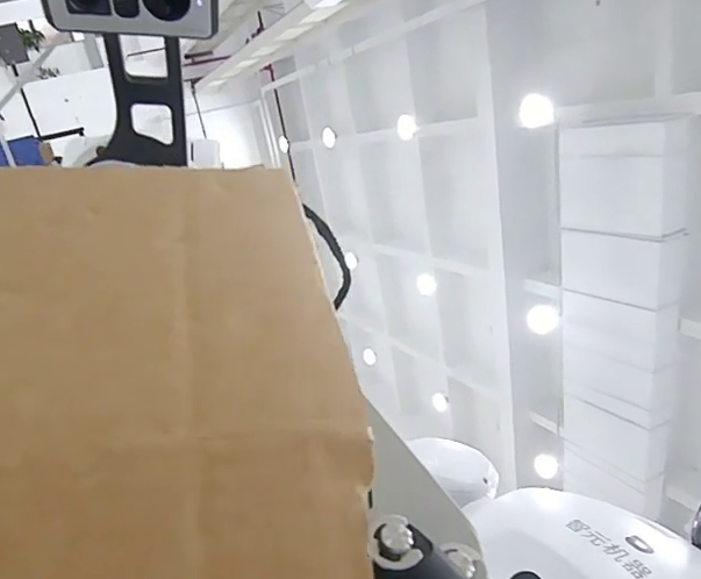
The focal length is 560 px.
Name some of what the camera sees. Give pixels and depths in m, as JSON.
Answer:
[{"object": "carton", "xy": [68, 464], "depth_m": 0.058}]

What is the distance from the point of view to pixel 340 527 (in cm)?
6.0

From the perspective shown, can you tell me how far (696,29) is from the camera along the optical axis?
5137 millimetres

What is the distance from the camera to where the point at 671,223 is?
561.7 cm

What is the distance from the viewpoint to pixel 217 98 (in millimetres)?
8418

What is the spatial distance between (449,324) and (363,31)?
3.982 meters

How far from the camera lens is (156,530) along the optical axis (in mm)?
56

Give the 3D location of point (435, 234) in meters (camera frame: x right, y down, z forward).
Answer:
(1.111, -0.703, 7.604)

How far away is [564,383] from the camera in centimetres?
674.5

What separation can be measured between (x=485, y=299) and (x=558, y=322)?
95.9cm

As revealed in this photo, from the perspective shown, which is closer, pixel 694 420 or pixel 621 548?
pixel 621 548

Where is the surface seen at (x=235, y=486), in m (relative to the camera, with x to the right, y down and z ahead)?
(-0.013, 0.022, 0.060)

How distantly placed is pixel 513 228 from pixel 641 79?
1.868m

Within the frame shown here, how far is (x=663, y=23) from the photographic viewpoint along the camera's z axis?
208.41 inches

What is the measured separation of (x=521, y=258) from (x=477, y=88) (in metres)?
1.947

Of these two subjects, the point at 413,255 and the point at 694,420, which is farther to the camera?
the point at 413,255

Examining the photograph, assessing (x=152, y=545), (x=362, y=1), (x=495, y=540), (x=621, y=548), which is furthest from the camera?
(x=362, y=1)

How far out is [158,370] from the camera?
0.070 m
